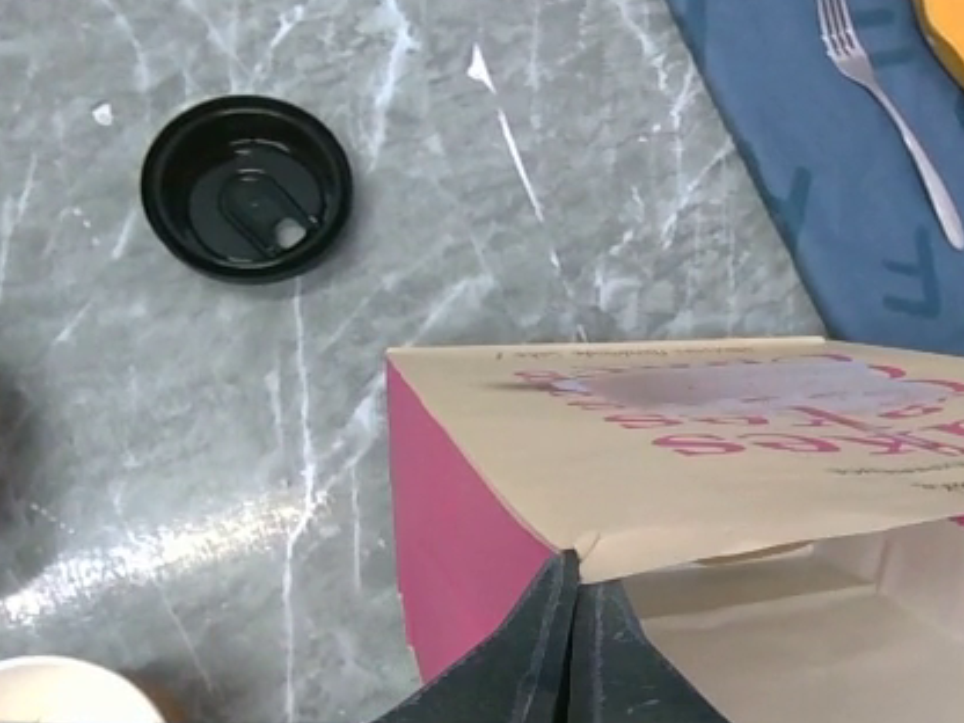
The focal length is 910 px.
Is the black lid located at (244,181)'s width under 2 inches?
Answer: no
